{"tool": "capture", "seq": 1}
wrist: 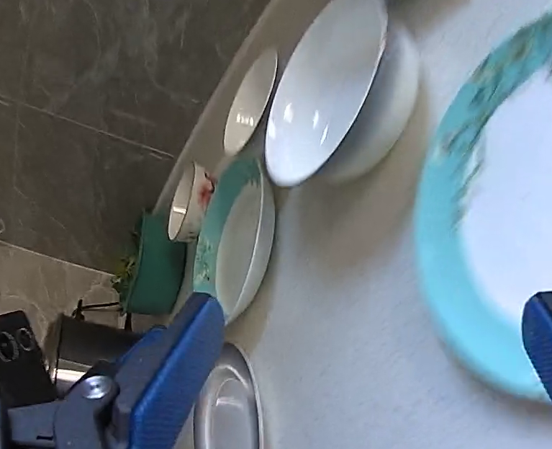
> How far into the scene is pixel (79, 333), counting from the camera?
Roughly 674 millimetres.
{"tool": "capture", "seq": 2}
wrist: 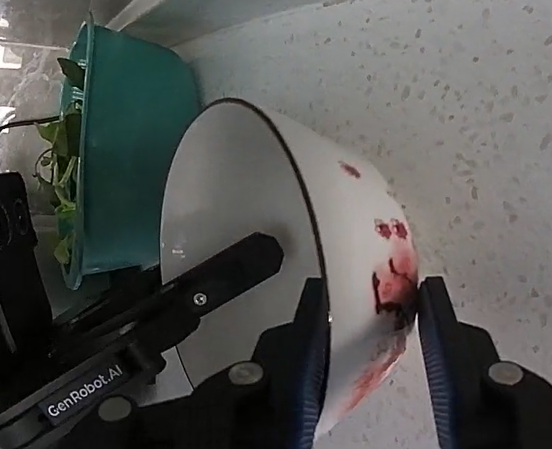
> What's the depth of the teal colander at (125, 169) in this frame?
It's about 264 millimetres away.
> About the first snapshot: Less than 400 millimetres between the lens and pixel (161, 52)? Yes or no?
No.
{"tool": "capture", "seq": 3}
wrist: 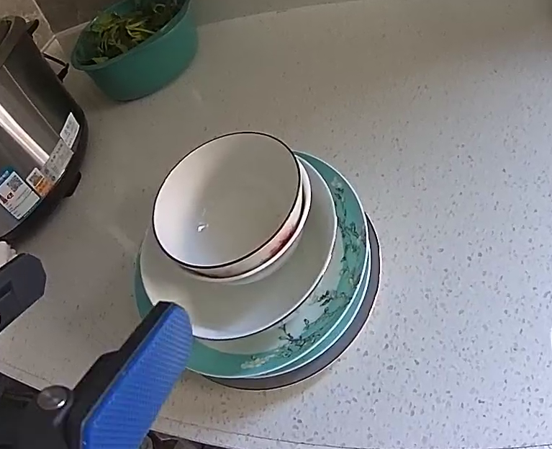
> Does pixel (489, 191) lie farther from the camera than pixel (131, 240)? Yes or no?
No.
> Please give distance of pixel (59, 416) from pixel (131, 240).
My estimate is 404 millimetres.
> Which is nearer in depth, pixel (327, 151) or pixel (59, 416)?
Pixel (59, 416), it seems.
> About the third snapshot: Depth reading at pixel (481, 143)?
388 millimetres.
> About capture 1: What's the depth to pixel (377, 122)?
About 279 millimetres.
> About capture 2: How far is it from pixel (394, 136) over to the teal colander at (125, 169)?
Estimated: 177 millimetres.
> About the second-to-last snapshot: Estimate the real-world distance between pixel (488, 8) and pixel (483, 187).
Roughly 57 millimetres in a straight line.
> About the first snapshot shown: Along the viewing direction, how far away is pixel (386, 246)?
318 millimetres or so.
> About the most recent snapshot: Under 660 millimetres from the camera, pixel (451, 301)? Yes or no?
Yes.
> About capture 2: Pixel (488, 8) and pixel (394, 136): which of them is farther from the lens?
I think pixel (394, 136).
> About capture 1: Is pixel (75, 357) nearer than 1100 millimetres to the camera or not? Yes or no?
Yes.
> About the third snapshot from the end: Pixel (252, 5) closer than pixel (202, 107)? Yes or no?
Yes.
